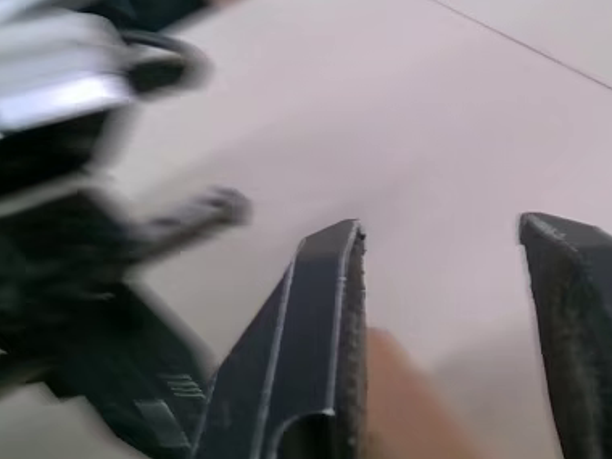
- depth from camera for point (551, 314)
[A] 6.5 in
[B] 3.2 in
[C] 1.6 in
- [B]
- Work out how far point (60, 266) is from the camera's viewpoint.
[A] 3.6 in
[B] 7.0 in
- [B]
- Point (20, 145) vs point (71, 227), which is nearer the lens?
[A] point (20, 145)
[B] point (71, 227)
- [A]
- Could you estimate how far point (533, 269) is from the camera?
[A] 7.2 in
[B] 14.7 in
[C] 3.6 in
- [C]
